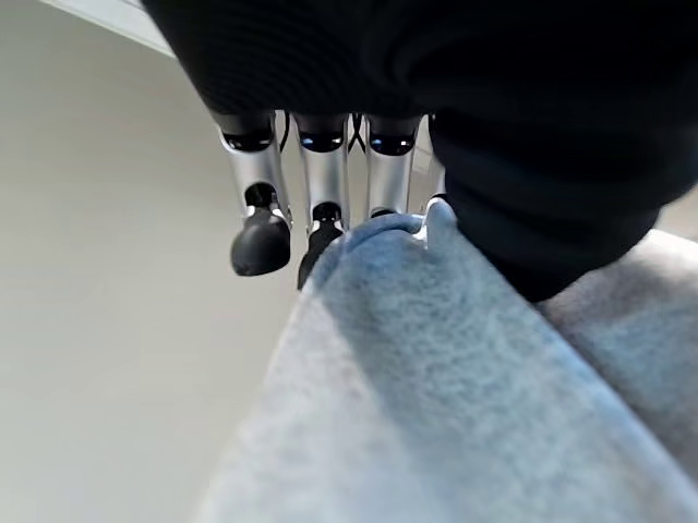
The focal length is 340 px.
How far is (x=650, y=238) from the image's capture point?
0.349 feet

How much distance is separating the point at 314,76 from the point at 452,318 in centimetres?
6.2

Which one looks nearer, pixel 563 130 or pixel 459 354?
pixel 563 130

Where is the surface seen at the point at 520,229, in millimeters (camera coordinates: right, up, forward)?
(36, 11, 76)

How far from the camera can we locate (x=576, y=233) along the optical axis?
0.07 meters

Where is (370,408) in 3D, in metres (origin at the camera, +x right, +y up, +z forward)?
(0.003, -0.028, 0.074)

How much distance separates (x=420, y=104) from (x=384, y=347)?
0.176 ft

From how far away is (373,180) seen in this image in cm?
15.1

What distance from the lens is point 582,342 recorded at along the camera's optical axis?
0.285 feet

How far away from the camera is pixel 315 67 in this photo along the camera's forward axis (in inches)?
2.51

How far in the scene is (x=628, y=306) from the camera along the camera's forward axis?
93mm

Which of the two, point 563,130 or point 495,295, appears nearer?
point 563,130

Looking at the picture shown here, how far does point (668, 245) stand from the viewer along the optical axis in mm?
102

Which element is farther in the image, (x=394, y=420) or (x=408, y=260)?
(x=408, y=260)

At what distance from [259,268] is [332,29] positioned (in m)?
0.08

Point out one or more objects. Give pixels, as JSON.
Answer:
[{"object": "cloth", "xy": [436, 381]}]

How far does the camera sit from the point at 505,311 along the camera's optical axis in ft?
0.27
